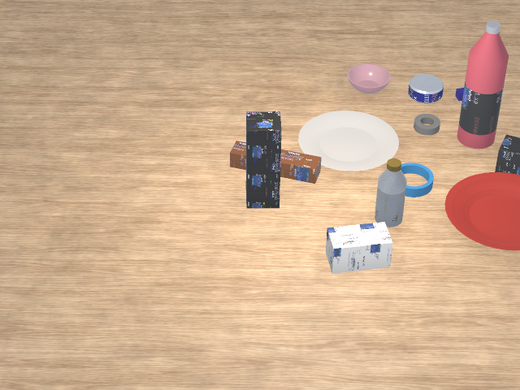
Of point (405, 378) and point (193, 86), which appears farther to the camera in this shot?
point (193, 86)

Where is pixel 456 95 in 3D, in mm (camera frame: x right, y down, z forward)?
(485, -246, 2934)

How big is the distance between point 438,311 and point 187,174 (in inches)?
26.58

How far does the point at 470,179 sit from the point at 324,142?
1.169ft

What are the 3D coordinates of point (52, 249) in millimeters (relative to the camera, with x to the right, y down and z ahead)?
(-436, 115, 2493)

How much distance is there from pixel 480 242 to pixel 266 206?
46.6cm

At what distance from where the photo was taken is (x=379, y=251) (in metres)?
2.426

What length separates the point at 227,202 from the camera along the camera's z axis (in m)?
2.617

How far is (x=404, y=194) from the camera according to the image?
8.262 ft

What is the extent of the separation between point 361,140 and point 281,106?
0.233m

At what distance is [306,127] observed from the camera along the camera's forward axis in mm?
2807

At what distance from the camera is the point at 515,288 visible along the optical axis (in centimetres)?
241.8

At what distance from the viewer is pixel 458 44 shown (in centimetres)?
312.4

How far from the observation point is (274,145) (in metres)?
2.492

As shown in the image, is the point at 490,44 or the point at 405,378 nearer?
the point at 405,378

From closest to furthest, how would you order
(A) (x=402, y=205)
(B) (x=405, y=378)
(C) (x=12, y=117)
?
1. (B) (x=405, y=378)
2. (A) (x=402, y=205)
3. (C) (x=12, y=117)

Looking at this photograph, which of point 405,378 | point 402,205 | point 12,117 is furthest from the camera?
point 12,117

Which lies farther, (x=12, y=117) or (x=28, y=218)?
(x=12, y=117)

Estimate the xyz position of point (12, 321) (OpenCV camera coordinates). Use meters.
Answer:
(-0.486, 0.248, 2.332)

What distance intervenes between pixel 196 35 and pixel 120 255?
0.870 meters

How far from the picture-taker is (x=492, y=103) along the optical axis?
269.7cm

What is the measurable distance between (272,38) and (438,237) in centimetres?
85.9

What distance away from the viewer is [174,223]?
256.0 cm
